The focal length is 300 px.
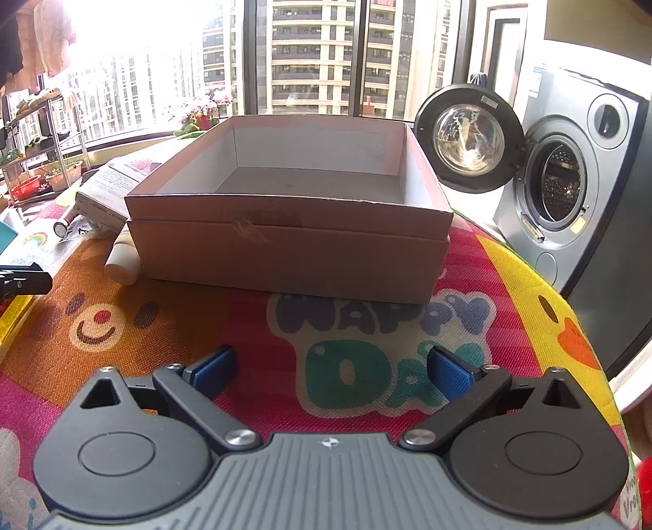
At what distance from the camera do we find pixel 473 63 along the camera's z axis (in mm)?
1403

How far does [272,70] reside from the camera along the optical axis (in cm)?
161.6

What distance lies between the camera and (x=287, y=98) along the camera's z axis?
1763 millimetres

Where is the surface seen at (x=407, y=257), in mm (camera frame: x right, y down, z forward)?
(43, -11, 167)

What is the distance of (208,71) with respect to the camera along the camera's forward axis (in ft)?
5.24

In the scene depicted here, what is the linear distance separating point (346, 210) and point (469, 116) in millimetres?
1301

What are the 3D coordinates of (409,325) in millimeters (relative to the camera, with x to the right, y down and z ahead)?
(48, 30, 181)

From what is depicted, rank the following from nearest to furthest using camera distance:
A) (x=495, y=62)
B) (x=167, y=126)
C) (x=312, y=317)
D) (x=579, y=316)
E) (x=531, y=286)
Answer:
(x=312, y=317) < (x=531, y=286) < (x=579, y=316) < (x=495, y=62) < (x=167, y=126)

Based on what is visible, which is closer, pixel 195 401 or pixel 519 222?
pixel 195 401

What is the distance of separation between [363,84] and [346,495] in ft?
6.90

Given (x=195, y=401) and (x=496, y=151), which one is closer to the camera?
(x=195, y=401)

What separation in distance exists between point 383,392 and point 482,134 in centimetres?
136.1

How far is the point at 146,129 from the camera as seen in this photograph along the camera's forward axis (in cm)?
179.1

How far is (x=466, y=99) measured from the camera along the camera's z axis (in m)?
1.03

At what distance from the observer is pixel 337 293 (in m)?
0.19

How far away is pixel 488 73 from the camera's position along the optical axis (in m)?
1.29

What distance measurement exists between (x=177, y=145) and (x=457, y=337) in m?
0.49
